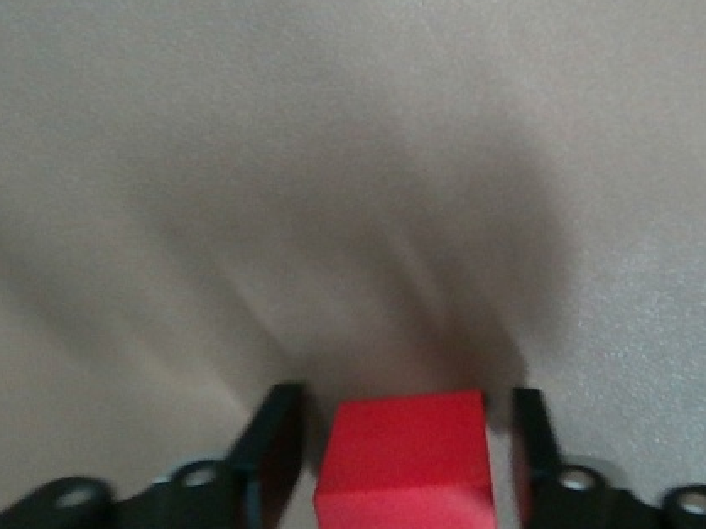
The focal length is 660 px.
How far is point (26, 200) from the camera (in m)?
0.147
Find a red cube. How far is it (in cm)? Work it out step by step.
Location: (406, 492)
Endpoints: (316, 509), (491, 493)
Size in the image = sqrt((491 - 316)^2 + (509 - 493)^2) = 176 px
Actual size ≈ 3.3 cm
Depth = focal length * actual size / size in the image = 660 * 3.3 / 176 = 12.4 cm
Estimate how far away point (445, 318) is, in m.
0.155
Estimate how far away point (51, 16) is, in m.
0.139
